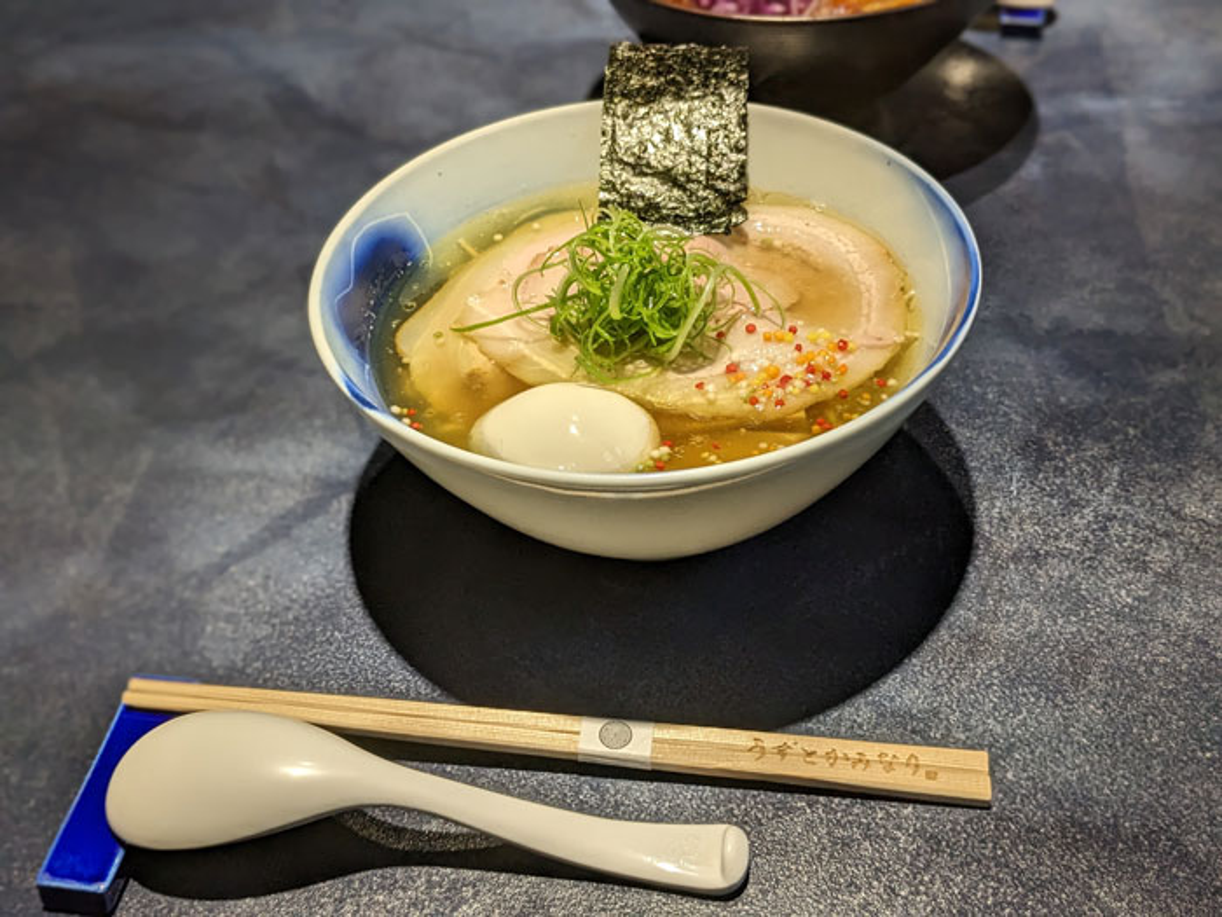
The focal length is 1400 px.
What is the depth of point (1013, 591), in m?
0.420
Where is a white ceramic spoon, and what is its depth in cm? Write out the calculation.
Location: (337, 774)
Endpoints: (123, 764), (746, 858)
Size in pixels = sqrt((746 - 123)^2 + (858 - 764)^2) = 630 px
Actual size ≈ 16.6 cm
Distance = focal length * actual size / size in pixels = 1400 * 16.6 / 630 = 36.9 cm
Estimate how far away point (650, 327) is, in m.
0.438
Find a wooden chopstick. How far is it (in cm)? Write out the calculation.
Location: (576, 741)
Endpoints: (130, 692), (988, 783)
Size in pixels = sqrt((988 - 130)^2 + (783 - 692)^2) = 863 px
Actual size ≈ 23.4 cm
Distance = focal length * actual size / size in pixels = 1400 * 23.4 / 863 = 38.0 cm
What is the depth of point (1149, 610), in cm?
41.3
